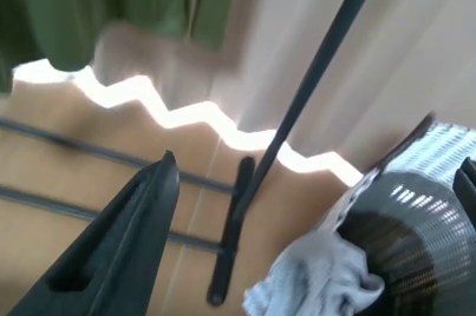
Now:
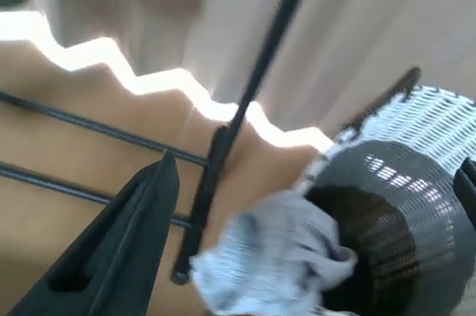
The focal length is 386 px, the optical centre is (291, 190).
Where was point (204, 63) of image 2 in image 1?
[230, 95]
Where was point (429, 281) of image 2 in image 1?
[447, 299]
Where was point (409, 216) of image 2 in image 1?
[427, 236]
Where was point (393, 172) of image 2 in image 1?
[412, 197]
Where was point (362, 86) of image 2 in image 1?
[378, 115]
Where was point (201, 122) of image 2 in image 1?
[227, 152]
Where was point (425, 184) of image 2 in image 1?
[442, 207]
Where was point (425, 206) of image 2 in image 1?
[442, 227]
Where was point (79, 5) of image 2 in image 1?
[119, 49]
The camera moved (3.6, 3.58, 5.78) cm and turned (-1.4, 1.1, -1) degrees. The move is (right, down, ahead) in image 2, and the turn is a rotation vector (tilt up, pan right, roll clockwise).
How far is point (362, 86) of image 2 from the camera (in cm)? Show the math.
In image 1: (378, 115)
Lens distortion: small
Corrected for the turn = (378, 115) rotated by (1.4, -1.1, 1) degrees = (372, 107)
Disparity in y = 107 − 86 = 21 px
Pixels from centre = 107 − 190 = -83 px
Depth = (focal length × move down − pixels from centre × move ahead) / disparity = (386 × 3.58 − (-83) × 5.78) / 21 = (1381.88 − (-479.74)) / 21 = 1861.62 / 21 = 88.6 cm
